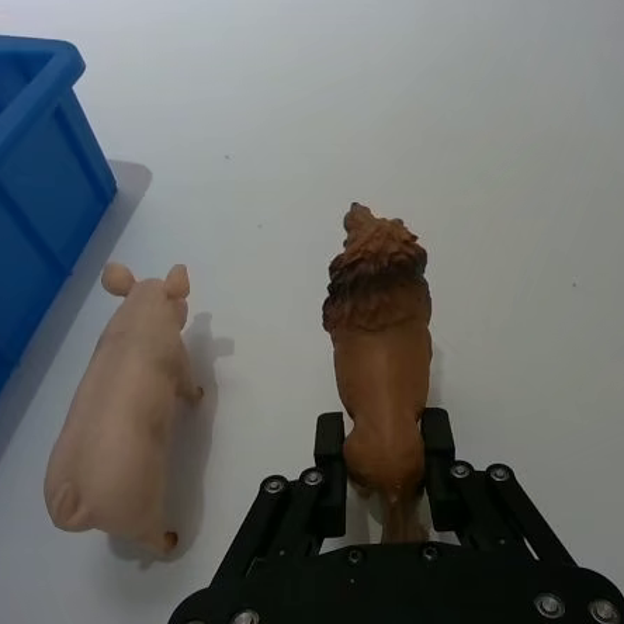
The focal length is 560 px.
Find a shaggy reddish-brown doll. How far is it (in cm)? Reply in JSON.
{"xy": [378, 336], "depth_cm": 16.7}
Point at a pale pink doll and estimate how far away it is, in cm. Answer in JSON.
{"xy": [122, 405], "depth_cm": 16.3}
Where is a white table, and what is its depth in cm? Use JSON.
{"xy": [621, 162], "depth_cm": 29.4}
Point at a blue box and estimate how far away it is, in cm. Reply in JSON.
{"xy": [6, 215], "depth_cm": 21.0}
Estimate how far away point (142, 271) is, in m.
0.258
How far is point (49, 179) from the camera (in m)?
0.235
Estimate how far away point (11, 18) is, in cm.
40.0
